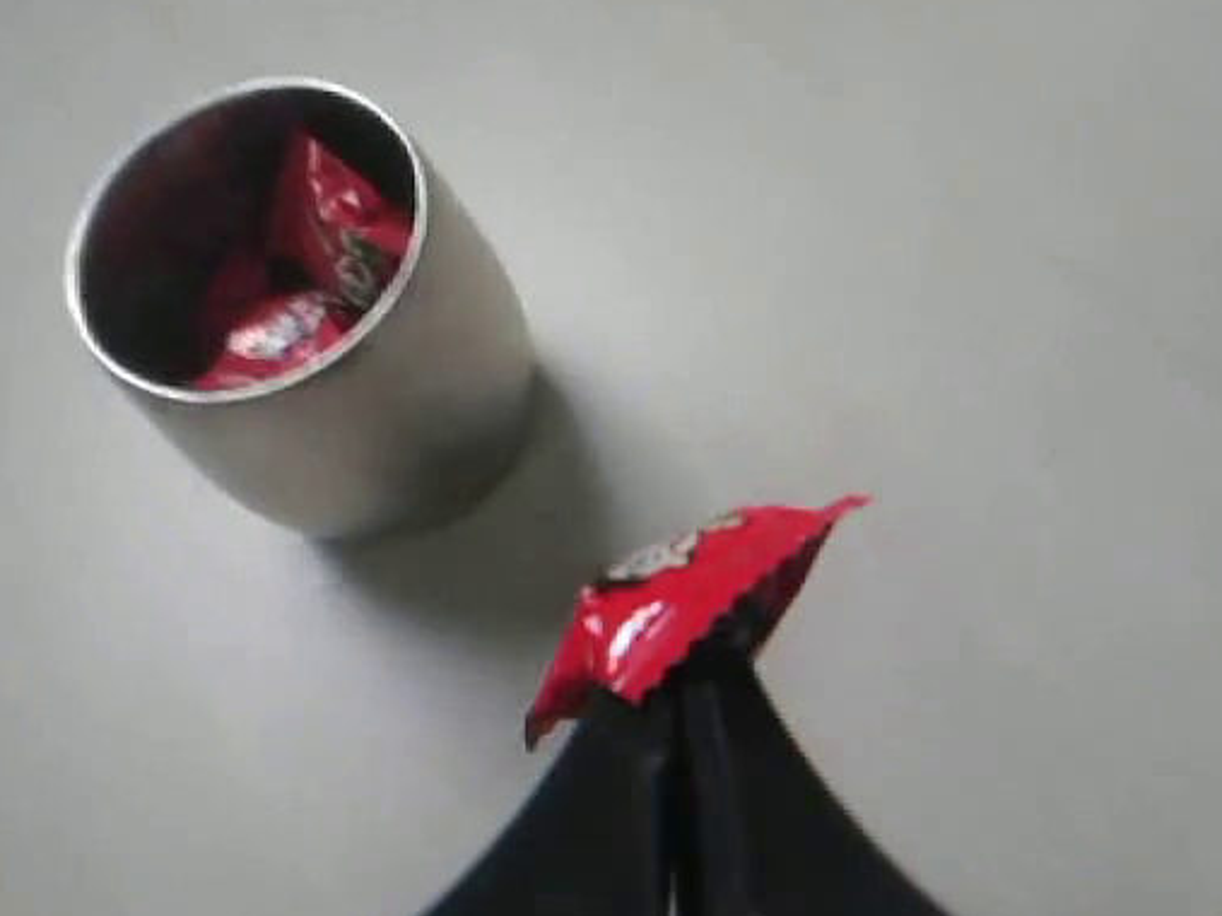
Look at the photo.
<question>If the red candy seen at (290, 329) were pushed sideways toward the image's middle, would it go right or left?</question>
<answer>right</answer>
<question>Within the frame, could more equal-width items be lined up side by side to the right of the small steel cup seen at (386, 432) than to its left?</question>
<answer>yes</answer>
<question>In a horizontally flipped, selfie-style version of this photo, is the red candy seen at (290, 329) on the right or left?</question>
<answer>right</answer>
